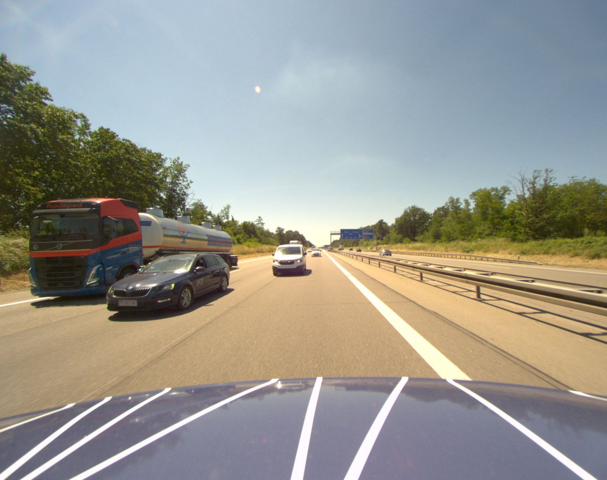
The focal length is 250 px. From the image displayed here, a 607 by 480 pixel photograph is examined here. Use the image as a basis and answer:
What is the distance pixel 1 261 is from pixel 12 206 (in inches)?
783

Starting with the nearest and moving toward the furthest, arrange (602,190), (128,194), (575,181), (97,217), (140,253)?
(97,217), (140,253), (128,194), (575,181), (602,190)

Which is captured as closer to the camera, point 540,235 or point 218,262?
point 218,262

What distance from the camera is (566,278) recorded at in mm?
12488

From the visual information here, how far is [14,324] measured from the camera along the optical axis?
6632 mm

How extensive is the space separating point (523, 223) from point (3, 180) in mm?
83381

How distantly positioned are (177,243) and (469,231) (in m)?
70.0

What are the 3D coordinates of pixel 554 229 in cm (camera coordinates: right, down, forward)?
(5203, -213, 4898)

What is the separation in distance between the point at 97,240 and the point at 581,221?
69884mm

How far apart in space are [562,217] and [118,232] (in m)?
64.9

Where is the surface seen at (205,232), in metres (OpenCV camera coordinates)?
(-6.52, -0.44, 17.53)

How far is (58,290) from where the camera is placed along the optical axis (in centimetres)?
914

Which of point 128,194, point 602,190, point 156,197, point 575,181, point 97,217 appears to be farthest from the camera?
point 602,190

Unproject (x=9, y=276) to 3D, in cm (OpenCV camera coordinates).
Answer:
(-1462, 191, 1358)

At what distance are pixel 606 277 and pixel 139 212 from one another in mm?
24579

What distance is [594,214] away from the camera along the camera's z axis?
4286 centimetres

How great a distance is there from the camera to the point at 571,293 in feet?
27.3

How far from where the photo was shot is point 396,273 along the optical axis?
14540mm

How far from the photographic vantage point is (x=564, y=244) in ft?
83.9

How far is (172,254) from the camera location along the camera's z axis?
540 inches

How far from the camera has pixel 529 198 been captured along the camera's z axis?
163 feet

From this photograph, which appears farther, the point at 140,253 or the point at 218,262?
the point at 140,253

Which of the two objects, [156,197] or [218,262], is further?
[156,197]
